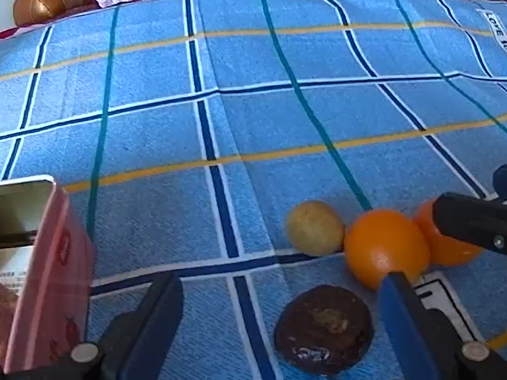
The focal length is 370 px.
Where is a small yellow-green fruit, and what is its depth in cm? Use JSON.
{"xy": [313, 227], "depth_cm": 16.8}
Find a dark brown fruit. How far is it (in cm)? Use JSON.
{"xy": [323, 331], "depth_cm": 12.6}
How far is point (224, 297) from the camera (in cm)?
16.0
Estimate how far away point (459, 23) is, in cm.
38.5
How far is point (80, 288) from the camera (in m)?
0.15
